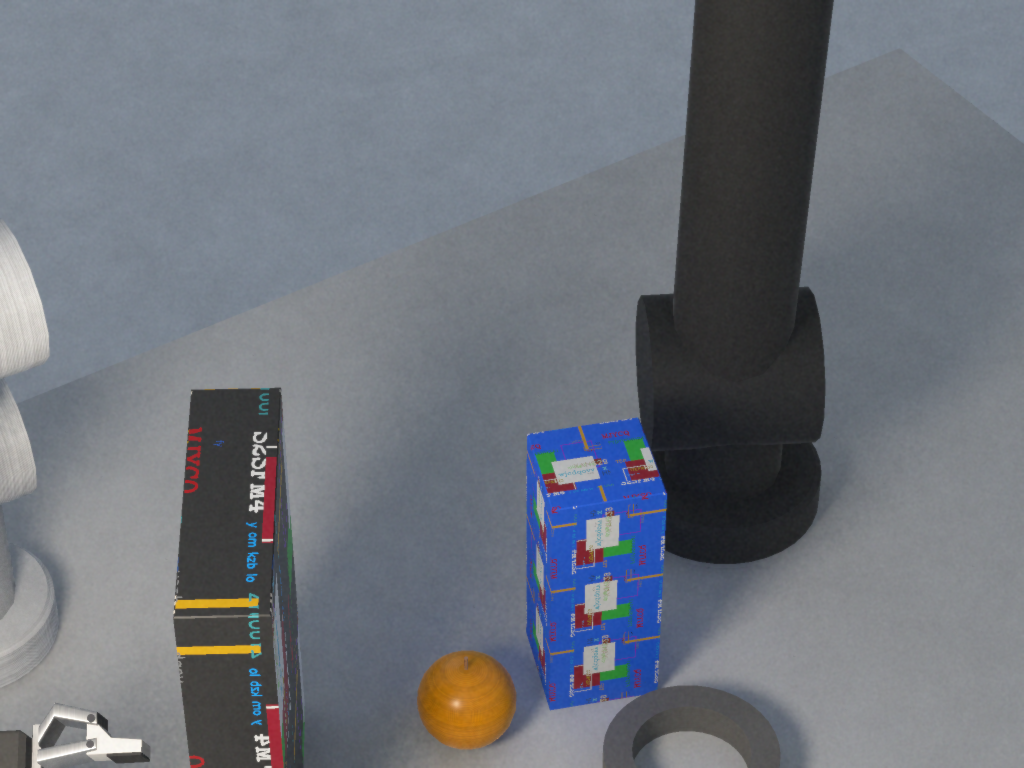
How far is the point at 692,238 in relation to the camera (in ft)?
5.971

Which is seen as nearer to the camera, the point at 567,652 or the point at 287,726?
the point at 287,726

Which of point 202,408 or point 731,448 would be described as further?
point 731,448

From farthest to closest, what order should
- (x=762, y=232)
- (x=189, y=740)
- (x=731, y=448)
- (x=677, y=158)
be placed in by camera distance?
(x=677, y=158) > (x=731, y=448) > (x=762, y=232) > (x=189, y=740)

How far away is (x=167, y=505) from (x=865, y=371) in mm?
527

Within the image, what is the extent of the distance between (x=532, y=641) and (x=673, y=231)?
1.527 feet

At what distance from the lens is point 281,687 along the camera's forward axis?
64.10 inches

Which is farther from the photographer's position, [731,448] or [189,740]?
[731,448]

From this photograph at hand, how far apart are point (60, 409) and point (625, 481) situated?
518 millimetres

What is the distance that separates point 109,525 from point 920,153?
29.55 inches

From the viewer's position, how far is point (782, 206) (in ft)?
5.836

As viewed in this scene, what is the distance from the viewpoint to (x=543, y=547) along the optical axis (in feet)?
5.933

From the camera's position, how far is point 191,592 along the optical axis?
1.562 metres

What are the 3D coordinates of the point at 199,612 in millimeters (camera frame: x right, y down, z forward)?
(-169, 124, 1551)

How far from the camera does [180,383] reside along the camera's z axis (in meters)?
2.120

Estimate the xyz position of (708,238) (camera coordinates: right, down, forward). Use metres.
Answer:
(0.124, -0.092, 1.806)

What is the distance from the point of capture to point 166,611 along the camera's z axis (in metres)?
1.947

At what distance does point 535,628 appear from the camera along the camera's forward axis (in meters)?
1.888

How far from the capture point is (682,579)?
196.9 centimetres

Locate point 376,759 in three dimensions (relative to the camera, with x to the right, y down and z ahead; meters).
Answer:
(-0.088, 0.243, 1.848)

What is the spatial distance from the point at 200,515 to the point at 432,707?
0.283m

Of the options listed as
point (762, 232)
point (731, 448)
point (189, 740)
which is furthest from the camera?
point (731, 448)

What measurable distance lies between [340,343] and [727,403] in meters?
0.375
